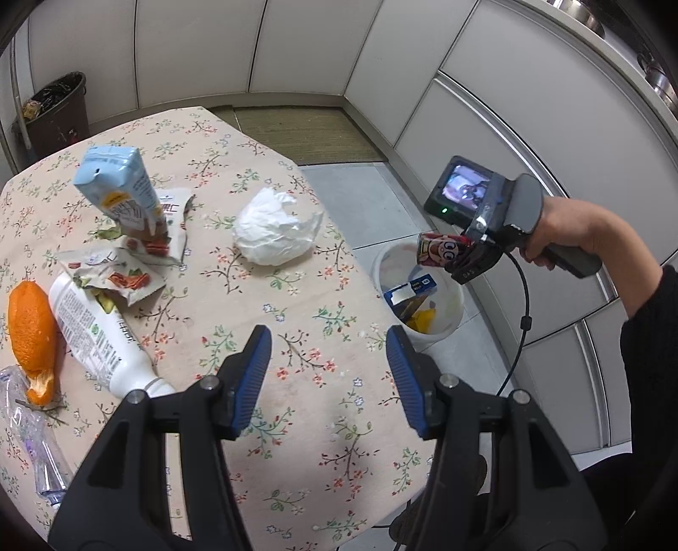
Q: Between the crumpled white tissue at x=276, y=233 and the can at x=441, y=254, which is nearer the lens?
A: The crumpled white tissue, it seems.
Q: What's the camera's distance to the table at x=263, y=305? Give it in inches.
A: About 9.4 in.
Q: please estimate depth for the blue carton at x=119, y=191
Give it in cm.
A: 13.6 cm, roughly.
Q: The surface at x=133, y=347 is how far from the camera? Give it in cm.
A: 15.5 cm from the camera.
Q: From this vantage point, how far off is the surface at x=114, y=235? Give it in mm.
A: 219 mm or so.
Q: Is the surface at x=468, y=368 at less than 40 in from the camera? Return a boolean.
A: true
